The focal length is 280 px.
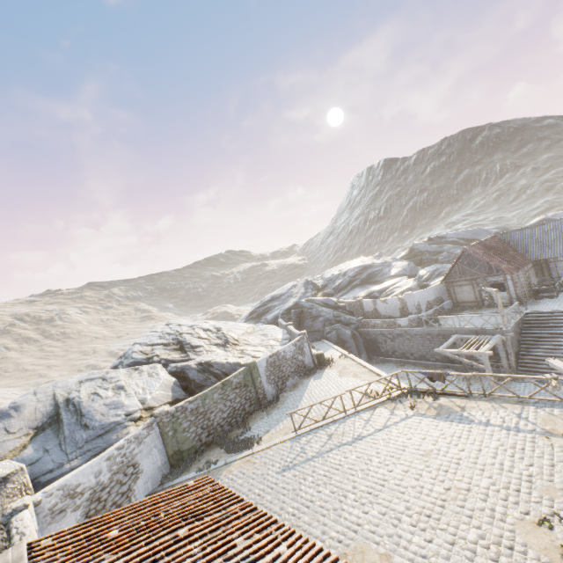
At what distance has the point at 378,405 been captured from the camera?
15.5 m

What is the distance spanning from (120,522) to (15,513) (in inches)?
265

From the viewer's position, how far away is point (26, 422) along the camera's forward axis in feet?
49.3

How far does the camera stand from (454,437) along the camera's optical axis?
1152 cm

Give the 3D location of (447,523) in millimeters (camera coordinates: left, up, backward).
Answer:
(-4874, -7123, -8273)

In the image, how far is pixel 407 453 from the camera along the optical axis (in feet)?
37.4

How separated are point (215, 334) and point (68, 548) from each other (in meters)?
22.8

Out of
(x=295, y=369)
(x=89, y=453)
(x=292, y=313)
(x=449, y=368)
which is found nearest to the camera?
(x=89, y=453)

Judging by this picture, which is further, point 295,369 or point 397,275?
point 397,275

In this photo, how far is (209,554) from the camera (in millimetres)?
5422

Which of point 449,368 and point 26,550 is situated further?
point 449,368

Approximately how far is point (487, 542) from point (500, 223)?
74.8 meters

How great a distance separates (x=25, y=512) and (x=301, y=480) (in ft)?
32.2

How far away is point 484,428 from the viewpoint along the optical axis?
11523mm

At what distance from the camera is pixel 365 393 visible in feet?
51.4

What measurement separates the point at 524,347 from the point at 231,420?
71.5 ft

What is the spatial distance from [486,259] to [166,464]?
2853cm

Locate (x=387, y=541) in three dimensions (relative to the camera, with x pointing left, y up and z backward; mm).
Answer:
(-3115, -7640, -8273)

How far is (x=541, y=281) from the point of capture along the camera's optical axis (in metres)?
25.8

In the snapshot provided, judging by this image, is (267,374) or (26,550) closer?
(26,550)

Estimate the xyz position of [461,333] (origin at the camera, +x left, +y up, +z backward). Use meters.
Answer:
(-14.55, -4.23, -22.77)

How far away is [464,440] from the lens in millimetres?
11227

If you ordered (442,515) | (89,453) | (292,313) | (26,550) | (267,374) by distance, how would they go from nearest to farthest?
(26,550) < (442,515) < (89,453) < (267,374) < (292,313)
